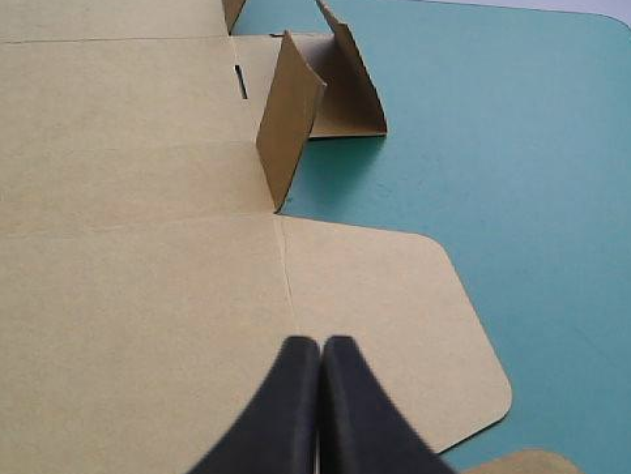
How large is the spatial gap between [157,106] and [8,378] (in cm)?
25.8

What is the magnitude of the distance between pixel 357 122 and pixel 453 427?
0.27 m

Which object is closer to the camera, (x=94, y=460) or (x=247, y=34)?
(x=94, y=460)

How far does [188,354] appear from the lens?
1.070ft

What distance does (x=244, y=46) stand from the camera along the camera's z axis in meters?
0.60

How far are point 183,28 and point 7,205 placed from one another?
0.29 meters

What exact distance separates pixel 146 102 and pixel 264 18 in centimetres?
20.1

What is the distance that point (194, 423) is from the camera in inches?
11.69

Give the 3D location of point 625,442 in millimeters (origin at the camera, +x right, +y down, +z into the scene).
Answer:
(144, 96, 309)

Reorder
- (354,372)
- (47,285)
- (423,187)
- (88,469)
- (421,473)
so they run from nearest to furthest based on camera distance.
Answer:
(421,473) → (354,372) → (88,469) → (47,285) → (423,187)

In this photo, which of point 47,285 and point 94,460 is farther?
point 47,285

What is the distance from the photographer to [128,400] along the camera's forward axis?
304 mm

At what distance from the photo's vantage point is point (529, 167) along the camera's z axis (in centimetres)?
47.9

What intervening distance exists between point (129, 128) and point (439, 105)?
0.25 m

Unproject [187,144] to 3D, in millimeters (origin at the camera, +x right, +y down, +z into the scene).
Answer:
(-93, -68, 468)

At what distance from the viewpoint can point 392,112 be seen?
525mm

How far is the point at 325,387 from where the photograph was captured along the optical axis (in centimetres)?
9.9

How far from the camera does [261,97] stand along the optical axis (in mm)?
528

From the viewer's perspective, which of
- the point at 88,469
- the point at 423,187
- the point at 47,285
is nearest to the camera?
the point at 88,469

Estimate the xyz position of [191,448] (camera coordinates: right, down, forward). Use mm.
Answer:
(-54, 93, 288)

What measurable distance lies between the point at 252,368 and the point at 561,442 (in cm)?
14.9

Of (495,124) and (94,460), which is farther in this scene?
(495,124)

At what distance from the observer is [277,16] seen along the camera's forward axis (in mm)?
657
